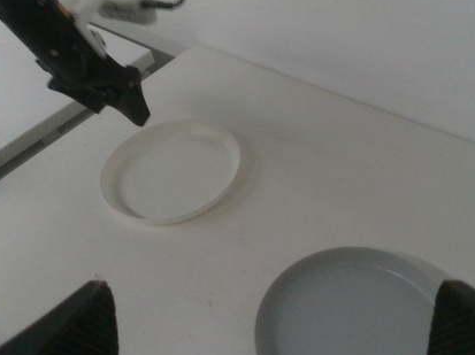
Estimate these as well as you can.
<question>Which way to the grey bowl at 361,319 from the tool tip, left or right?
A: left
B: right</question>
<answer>B</answer>
